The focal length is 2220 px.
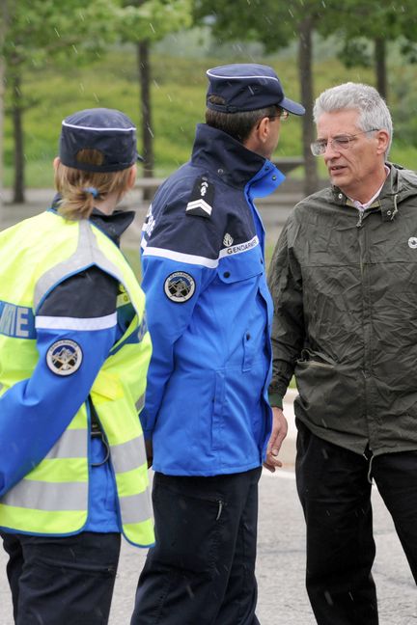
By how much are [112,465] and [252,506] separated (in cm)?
151

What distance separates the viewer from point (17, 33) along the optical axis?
1209 inches

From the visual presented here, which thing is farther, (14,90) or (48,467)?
(14,90)

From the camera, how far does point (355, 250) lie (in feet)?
24.1

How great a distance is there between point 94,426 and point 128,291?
0.35 meters

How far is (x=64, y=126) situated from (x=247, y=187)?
1284mm

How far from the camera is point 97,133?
5.55m

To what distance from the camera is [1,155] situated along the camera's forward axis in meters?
32.7

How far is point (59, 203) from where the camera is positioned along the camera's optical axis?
18.2 ft

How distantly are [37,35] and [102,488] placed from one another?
25.7m

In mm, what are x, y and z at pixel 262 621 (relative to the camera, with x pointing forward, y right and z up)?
(9054, 219, -1262)

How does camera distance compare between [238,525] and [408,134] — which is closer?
[238,525]

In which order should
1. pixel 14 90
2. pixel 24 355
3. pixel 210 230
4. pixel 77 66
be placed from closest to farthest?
pixel 24 355 → pixel 210 230 → pixel 77 66 → pixel 14 90

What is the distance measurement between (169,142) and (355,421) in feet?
211

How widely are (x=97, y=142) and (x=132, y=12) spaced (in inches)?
970

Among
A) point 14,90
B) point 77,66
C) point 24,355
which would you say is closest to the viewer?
point 24,355

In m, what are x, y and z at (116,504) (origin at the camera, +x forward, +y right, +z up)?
(5.52, -0.23, -0.48)

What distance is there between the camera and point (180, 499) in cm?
667

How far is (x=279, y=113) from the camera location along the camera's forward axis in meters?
6.81

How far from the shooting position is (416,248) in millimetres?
7261

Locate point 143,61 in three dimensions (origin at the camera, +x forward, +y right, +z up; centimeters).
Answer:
(4160, -122, 471)

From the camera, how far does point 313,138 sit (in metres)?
39.6

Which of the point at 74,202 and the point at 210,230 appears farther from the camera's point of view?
the point at 210,230
